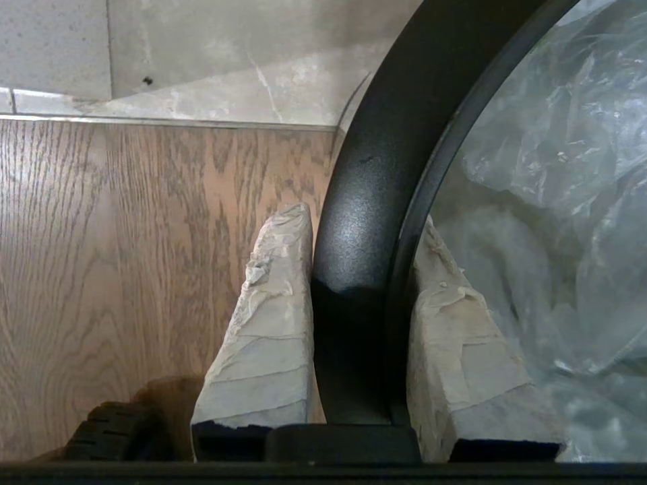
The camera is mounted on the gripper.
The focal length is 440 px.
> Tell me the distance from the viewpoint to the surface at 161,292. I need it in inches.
17.8 inches
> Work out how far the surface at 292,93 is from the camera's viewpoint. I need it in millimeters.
397 millimeters
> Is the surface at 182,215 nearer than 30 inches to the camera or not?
yes
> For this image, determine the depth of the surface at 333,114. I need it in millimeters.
398 millimeters
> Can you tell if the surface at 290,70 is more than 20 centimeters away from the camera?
yes
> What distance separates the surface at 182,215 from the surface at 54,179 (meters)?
0.137 meters
